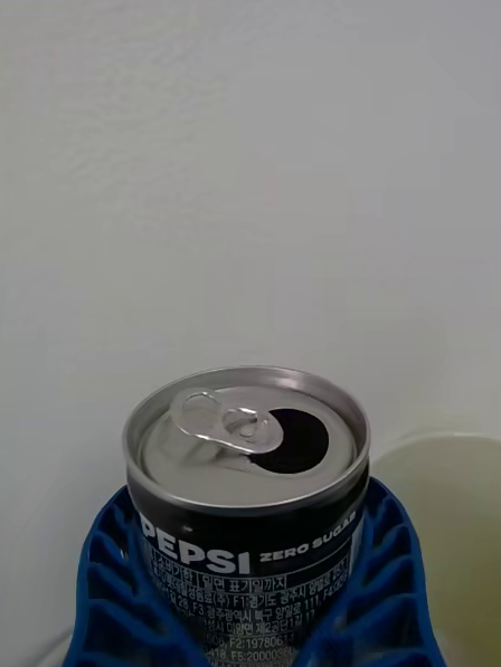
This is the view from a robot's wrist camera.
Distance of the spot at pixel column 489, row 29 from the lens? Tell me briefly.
246 millimeters or so.
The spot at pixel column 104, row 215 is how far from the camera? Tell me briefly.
Somewhere near 177 millimeters.
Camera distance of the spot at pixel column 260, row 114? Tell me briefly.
200 millimeters or so.
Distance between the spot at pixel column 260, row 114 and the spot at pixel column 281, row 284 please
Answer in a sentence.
The distance is about 79 millimeters.
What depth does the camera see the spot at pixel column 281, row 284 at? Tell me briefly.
Close to 222 millimeters.
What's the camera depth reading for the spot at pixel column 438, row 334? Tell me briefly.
Depth: 307 millimeters.
